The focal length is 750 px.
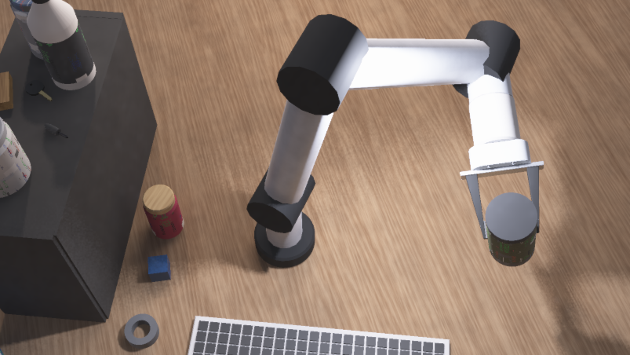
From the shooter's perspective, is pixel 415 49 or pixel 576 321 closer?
pixel 415 49

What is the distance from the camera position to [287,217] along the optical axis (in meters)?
1.192

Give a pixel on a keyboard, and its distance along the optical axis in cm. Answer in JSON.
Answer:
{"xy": [309, 353], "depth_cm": 124.6}

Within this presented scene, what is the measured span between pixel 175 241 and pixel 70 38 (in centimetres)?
43.8

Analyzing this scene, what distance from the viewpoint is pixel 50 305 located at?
4.104ft

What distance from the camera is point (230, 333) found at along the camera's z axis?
1269 mm

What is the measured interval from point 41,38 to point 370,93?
2.299 feet

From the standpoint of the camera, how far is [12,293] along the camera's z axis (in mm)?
1219

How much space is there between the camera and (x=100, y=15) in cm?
126.2

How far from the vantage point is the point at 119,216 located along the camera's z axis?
1318 millimetres

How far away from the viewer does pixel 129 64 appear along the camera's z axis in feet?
4.291

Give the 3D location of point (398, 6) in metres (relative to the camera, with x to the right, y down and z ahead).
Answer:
(0.189, -0.383, 1.693)

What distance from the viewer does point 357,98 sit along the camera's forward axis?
5.099ft

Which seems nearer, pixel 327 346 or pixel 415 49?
pixel 415 49

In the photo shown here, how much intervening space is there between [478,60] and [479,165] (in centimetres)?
15.1

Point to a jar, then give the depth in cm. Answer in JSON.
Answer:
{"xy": [162, 211], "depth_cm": 129.7}

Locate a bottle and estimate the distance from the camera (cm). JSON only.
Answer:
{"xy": [511, 228], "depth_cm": 95.1}

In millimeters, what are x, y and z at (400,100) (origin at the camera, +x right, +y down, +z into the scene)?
(176, -159, 1551)

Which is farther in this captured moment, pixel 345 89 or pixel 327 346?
pixel 327 346

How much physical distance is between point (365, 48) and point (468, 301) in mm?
580

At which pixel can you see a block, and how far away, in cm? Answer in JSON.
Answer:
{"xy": [1, 91], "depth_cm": 115.4}
